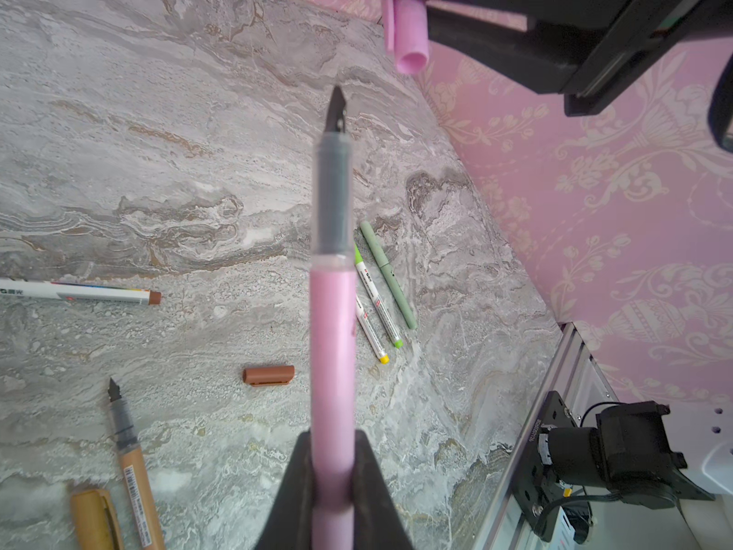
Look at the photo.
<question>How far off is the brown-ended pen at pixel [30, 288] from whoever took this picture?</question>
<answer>17.2 centimeters.</answer>
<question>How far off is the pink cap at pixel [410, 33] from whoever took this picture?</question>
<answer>12.0 centimeters.</answer>
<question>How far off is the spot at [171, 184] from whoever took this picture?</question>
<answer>26.0 centimeters.</answer>
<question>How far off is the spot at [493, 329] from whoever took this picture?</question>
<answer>50.0 centimeters.</answer>
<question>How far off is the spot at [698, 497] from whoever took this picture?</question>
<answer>32.2 centimeters.</answer>
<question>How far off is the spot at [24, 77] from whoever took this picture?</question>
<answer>21.4 centimeters.</answer>
